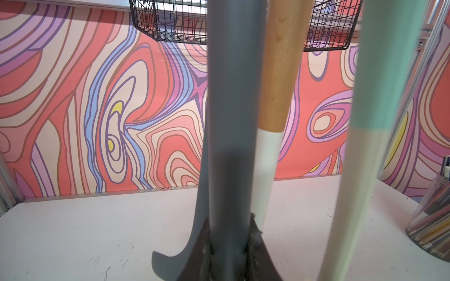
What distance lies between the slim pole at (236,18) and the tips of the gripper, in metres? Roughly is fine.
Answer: 0.10
